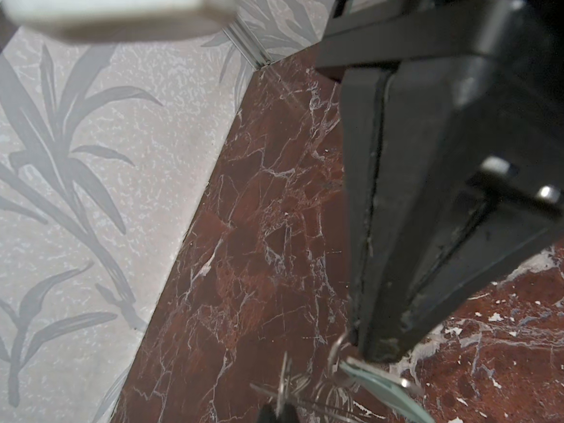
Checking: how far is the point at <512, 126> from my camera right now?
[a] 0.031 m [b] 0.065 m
b

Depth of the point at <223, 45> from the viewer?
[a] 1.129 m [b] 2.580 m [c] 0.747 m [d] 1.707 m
c

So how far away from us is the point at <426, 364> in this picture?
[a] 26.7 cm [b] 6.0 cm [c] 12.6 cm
a

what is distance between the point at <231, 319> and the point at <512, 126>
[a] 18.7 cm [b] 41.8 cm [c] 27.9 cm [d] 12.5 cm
b

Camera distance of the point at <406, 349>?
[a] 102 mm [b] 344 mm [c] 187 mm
a

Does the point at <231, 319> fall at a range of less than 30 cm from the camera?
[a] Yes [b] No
b

